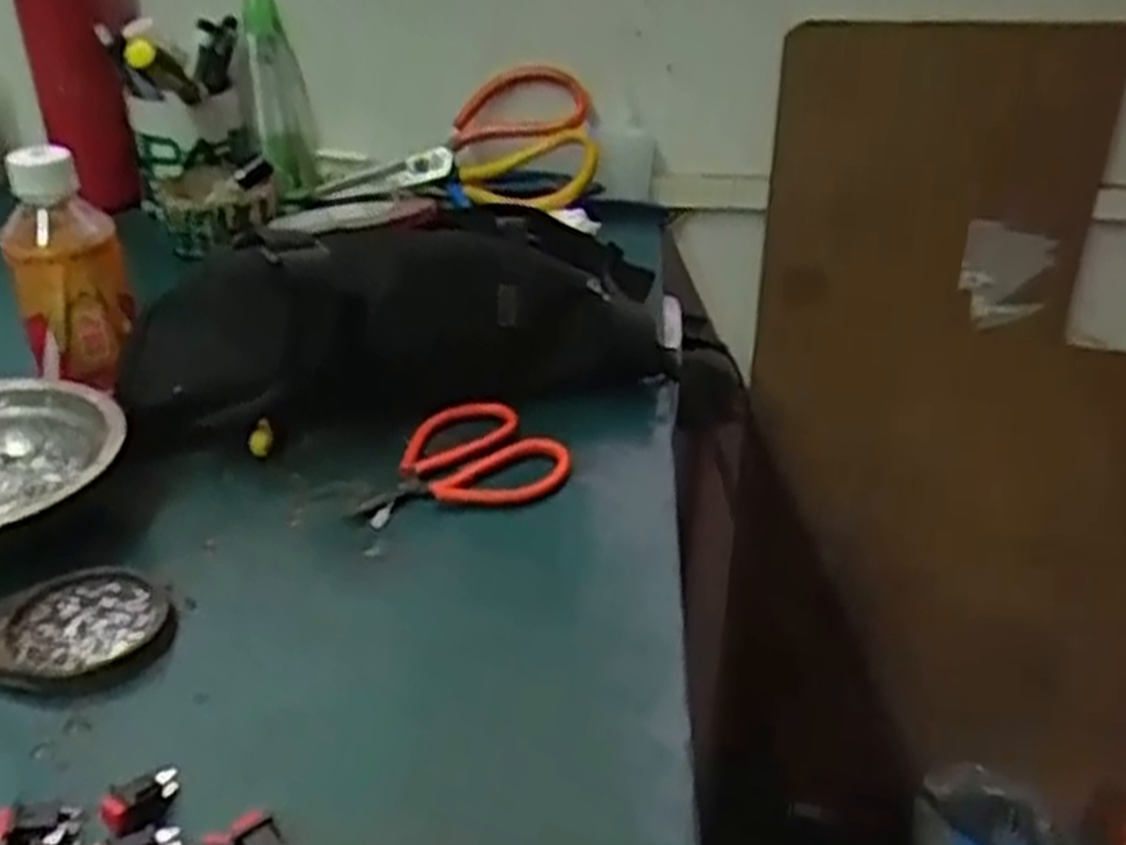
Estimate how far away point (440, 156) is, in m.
0.785
